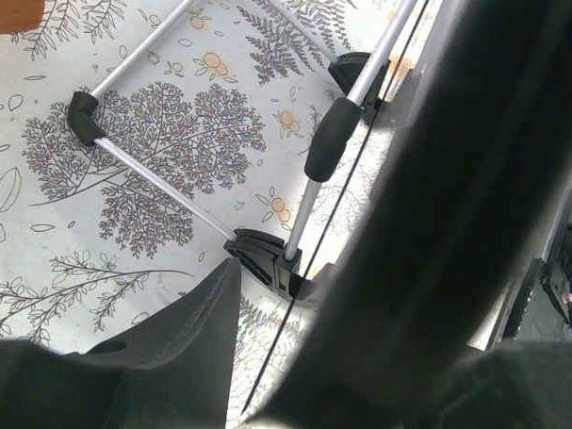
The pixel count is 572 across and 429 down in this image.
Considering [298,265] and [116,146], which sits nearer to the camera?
[116,146]

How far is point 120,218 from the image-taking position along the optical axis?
7.71 inches

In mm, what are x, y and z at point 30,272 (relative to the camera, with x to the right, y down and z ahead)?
(-107, 24, 170)

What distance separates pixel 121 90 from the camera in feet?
0.683

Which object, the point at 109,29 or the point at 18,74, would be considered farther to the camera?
the point at 109,29

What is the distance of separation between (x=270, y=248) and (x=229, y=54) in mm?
126

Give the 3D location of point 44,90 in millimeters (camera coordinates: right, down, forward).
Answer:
(-111, -57, 187)

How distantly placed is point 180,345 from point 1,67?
0.174 m

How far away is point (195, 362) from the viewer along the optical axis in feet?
0.255

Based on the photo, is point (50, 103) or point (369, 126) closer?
point (50, 103)

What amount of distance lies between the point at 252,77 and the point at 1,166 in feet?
0.487

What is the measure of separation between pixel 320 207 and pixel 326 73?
4.17 inches

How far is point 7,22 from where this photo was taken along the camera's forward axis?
0.575 feet

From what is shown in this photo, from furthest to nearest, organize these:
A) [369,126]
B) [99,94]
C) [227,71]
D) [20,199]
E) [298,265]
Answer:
[369,126]
[227,71]
[298,265]
[99,94]
[20,199]

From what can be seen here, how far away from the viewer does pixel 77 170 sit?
189 millimetres

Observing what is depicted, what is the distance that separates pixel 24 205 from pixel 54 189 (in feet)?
0.045

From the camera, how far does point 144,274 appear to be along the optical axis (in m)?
0.198

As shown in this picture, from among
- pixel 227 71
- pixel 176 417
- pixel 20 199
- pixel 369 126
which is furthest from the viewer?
pixel 369 126

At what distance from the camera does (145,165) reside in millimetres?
208

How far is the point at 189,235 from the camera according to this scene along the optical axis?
0.705 feet

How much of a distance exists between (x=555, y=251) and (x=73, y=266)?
19.99 inches

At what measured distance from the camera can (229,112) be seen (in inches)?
9.64

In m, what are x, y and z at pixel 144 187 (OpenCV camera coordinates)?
(-0.071, -0.014, 0.206)
